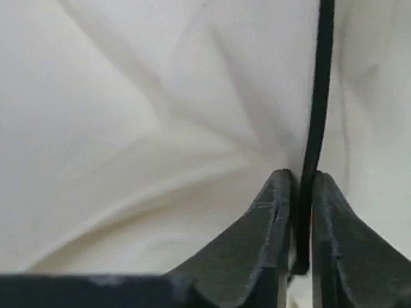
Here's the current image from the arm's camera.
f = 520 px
For the thin black edging at (327, 9) and point (180, 306), whose distance to the camera is larger?
[a] point (180, 306)
[b] the thin black edging at (327, 9)
=> b
What is the distance between the camera and point (67, 232)?
[a] 15.3 cm
[b] 10.7 cm
[c] 21.8 cm
[d] 31.2 cm
=> c
What's the extra depth of point (135, 124) beyond point (42, 304)?
[a] 17.7 cm
[b] 109.9 cm
[c] 59.8 cm
[d] 32.6 cm
=> a
How far back from the lens is point (83, 135)?
[a] 13.0 cm
[b] 4.9 cm
[c] 21.2 cm
[d] 8.0 cm
=> c
